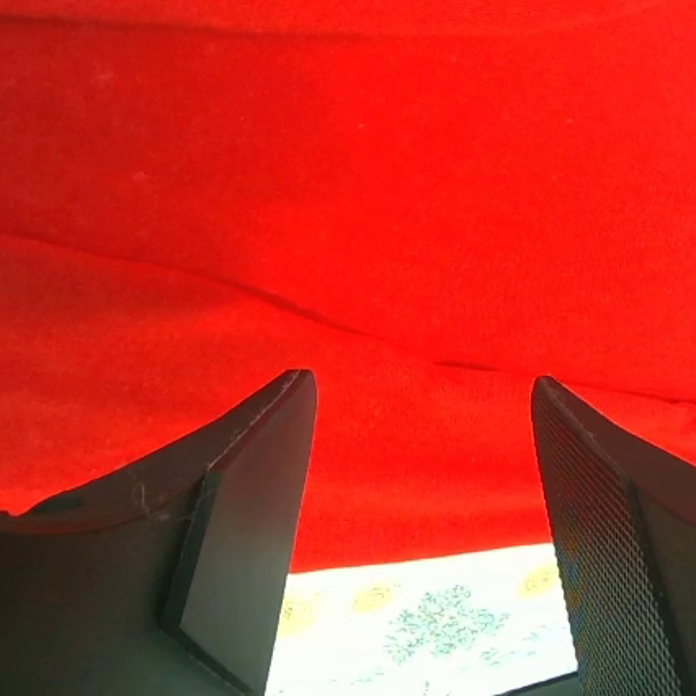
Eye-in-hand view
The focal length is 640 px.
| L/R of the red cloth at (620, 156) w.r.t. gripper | Right |
